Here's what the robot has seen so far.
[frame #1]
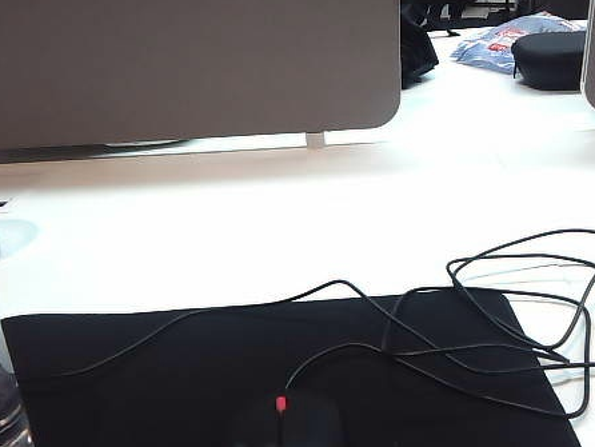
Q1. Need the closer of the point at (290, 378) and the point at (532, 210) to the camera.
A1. Comparing the point at (290, 378) with the point at (532, 210), the nearer to the camera is the point at (290, 378).

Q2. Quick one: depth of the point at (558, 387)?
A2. From where the picture was taken, the point at (558, 387) is about 32.7 cm away.

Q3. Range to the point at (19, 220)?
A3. The point at (19, 220) is at a depth of 61.2 cm.

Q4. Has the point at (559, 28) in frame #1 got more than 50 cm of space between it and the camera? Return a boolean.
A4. true

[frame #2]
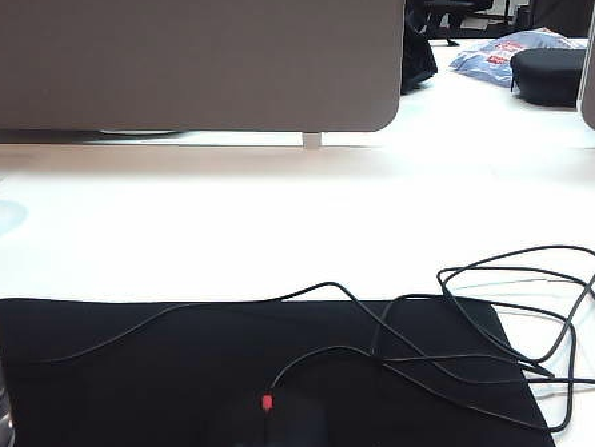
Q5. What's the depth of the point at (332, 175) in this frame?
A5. Looking through the camera, the point at (332, 175) is about 64.9 cm away.

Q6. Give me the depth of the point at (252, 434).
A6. The estimated depth of the point at (252, 434) from the camera is 28.1 cm.

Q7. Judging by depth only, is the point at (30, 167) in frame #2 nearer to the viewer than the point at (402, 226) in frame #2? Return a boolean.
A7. false

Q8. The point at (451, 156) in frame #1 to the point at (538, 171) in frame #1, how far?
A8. A straight line from the point at (451, 156) in frame #1 to the point at (538, 171) in frame #1 would be 9.5 cm long.

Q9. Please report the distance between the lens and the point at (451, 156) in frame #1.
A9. The image puts the point at (451, 156) in frame #1 at a depth of 66.4 cm.

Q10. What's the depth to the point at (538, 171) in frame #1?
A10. The camera sees the point at (538, 171) in frame #1 at a depth of 60.7 cm.

